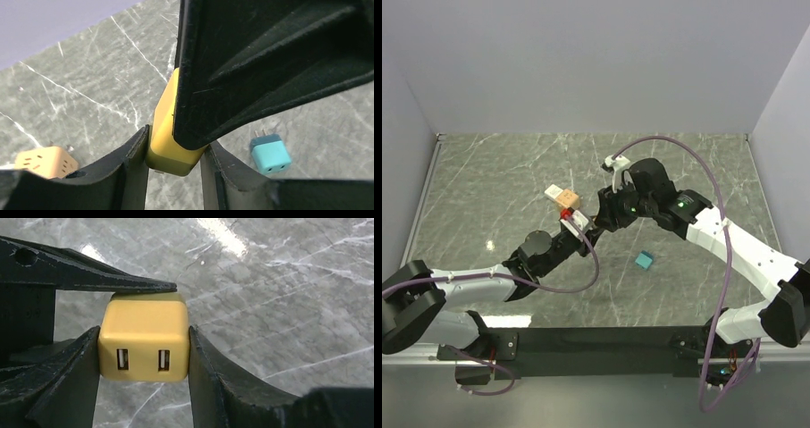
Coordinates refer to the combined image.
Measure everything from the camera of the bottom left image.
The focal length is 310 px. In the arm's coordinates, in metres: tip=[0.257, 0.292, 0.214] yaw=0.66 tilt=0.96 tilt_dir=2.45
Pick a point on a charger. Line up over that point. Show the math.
Charger: pixel (143, 333)
Going straight down, the gripper lands at: (206, 321)
Offset right in the image: about 0.007 m (measured in the arm's xy plane; from this camera angle, the point appears left of the landing spot)
Offset up in the image: about 0.002 m
Image right, in the arm's axes = (cos(yaw), sin(yaw)) = (cos(0.66), sin(0.66)) = (0.790, 0.613)
Image up, in the arm's axes = (-sin(yaw), cos(yaw)) = (-0.613, 0.790)
Move = offset right * image right + offset up * image up = 0.007 * (0.790, 0.613) + 0.002 * (-0.613, 0.790) = (0.004, 0.006) m
New position = tip + move = (0.257, 0.292) + (0.004, 0.006) = (0.261, 0.298) m
Distance to move = sqrt(0.004^2 + 0.006^2) = 0.007 m
Already lined up (within 0.02 m)? 0.007 < 0.02, so yes
